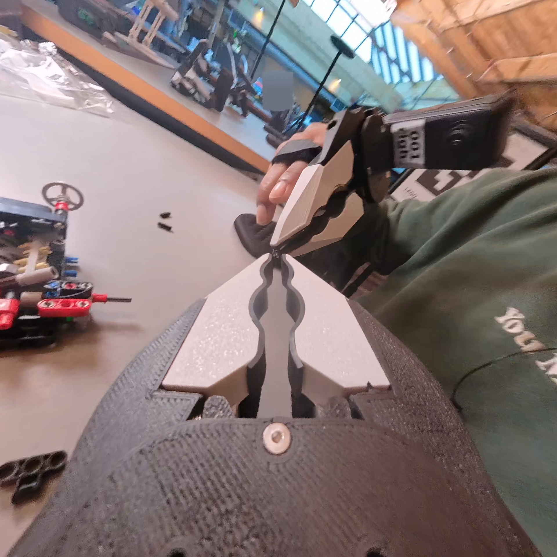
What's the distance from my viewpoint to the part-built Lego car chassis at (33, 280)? Maybe 135 mm.
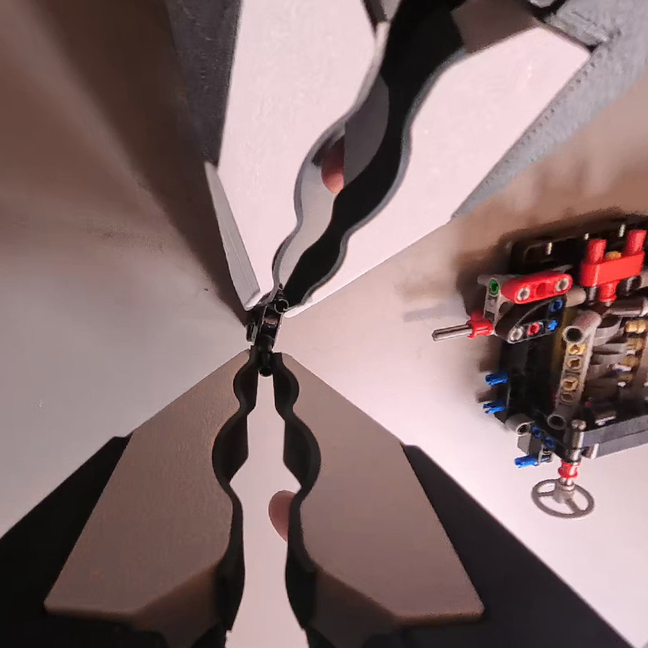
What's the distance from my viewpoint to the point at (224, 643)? Maybe 229 mm.
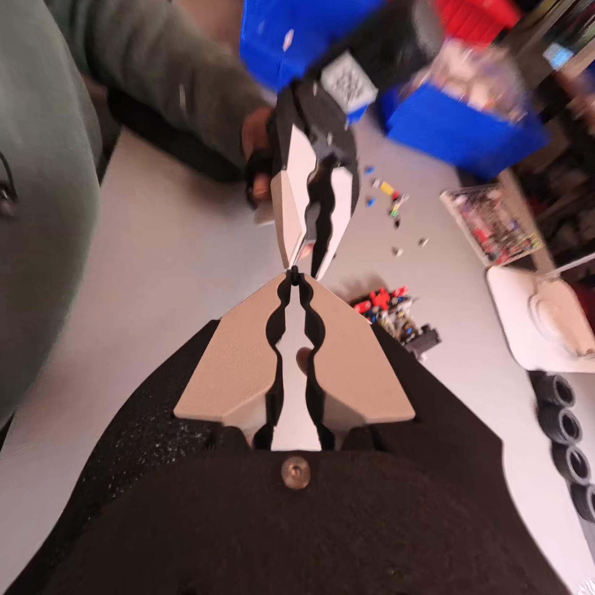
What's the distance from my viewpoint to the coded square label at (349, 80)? Maybe 193 mm.
